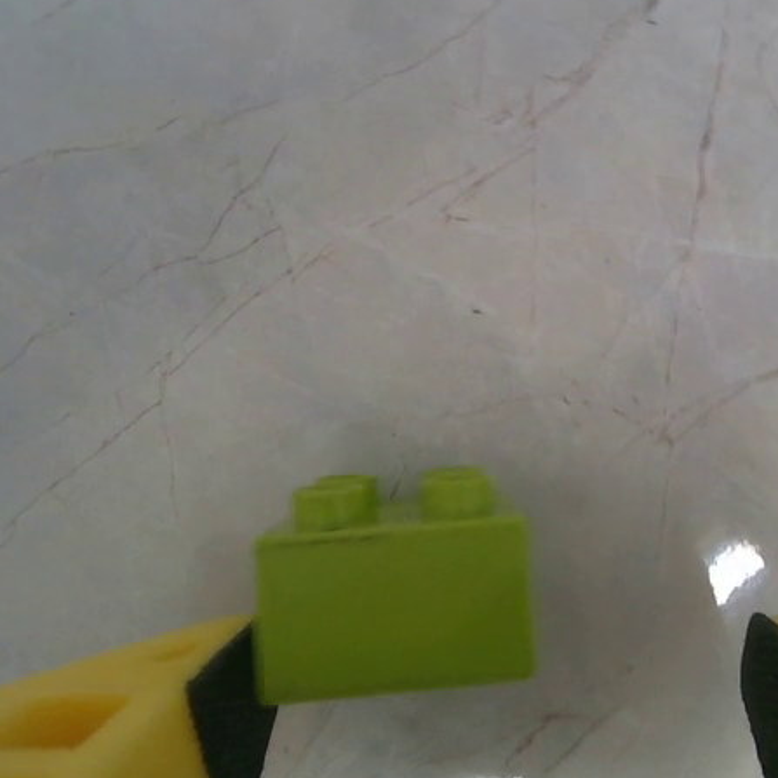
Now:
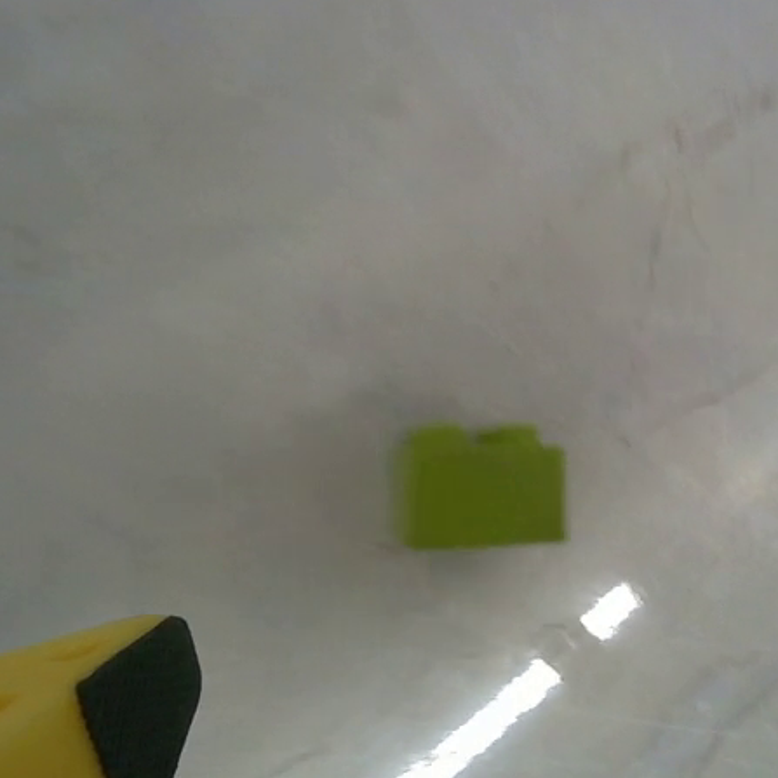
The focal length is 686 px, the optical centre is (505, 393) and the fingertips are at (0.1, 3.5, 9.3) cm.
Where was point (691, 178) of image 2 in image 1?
[762, 15]
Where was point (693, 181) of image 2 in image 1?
[765, 19]
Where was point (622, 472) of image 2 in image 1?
[660, 485]
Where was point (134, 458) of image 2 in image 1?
out of view
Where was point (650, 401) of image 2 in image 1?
[703, 371]
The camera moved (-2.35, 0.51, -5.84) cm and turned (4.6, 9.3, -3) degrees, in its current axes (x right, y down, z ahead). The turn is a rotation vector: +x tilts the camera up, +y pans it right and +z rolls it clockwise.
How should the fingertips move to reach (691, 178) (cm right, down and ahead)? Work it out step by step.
In image 1: (762, 15)
Lens distortion: small
Without the rotation = (762, 15) rotated by (-4.6, -9.3, 3) degrees = (650, 109)
Shift in y = 109 − 178 = -69 px
Pixels from centre = 109 − 393 = -284 px
Depth = (focal length × move down − pixels from centre × move ahead) / shift = (686 × 0.51 − (-284) × (-5.84)) / (-69) = (349.86 − 1658.56) / (-69) = -1308.7 / (-69) = 19.0 cm
Right of the camera = (x − centre x) × depth / focal length = (691 − 505) × 19.0 / 686 = 5.2 cm
Down from the camera = (y − centre y) × depth / focal length = (178 − 393) × 19.0 / 686 = -6.0 cm
Offset = (right, down, depth) − fingertips = (5.2, -6.0, 19.0) − (0.1, 3.5, 9.3) = (5.1, -9.5, 9.7) cm
Between the fingers? no
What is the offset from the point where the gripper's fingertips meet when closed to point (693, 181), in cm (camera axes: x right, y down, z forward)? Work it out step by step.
In image 1: (765, 19)
Lens distortion: small
Without the rotation = (765, 19) rotated by (-4.6, -9.3, 3) degrees = (653, 113)
Shift in y = 113 − 181 = -68 px
Pixels from centre = 113 − 393 = -280 px
Depth = (focal length × move down − pixels from centre × move ahead) / shift = (686 × 0.51 − (-280) × (-5.84)) / (-68) = (349.86 − 1635.2) / (-68) = -1285.34 / (-68) = 18.9 cm
Right of the camera = (x − centre x) × depth / focal length = (693 − 505) × 18.9 / 686 = 5.2 cm
Down from the camera = (y − centre y) × depth / focal length = (181 − 393) × 18.9 / 686 = -5.8 cm
Offset = (right, down, depth) − fingertips = (5.2, -5.8, 18.9) − (0.1, 3.5, 9.3) = (5.1, -9.3, 9.6) cm
Between the fingers? no
